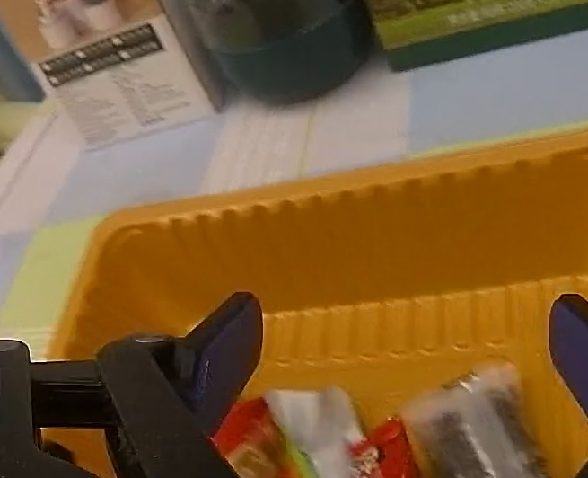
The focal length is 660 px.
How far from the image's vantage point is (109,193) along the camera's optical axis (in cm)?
50.8

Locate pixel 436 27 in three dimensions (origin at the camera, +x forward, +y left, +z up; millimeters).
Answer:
(431, -95, 142)

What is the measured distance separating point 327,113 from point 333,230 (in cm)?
17.8

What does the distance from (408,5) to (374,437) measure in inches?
11.41

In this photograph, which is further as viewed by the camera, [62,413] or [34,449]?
[62,413]

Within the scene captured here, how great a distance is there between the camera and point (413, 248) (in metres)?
0.304

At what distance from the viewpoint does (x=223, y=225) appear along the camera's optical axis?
0.324m

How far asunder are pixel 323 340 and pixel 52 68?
0.330 m

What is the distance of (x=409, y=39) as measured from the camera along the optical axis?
441 mm

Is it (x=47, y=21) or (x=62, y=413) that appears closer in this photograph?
(x=62, y=413)

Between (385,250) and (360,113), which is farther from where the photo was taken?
(360,113)

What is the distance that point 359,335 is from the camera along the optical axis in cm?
32.4

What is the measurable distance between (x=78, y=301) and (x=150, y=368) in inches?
9.76

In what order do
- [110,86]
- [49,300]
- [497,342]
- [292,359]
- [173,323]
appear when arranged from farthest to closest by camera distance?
[110,86]
[49,300]
[173,323]
[292,359]
[497,342]

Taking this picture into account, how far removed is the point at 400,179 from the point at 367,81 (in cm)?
20.7

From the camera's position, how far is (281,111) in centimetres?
48.8

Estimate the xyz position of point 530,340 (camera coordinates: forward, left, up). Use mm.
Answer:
(282, -102, -47)

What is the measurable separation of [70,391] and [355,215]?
21.8 centimetres

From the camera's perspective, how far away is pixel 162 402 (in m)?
0.083

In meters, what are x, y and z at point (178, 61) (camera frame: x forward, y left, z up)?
(0.490, 0.090, 0.130)

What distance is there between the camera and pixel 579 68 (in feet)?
1.273

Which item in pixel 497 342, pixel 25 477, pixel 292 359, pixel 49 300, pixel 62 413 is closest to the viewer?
pixel 25 477

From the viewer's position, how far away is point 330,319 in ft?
1.106
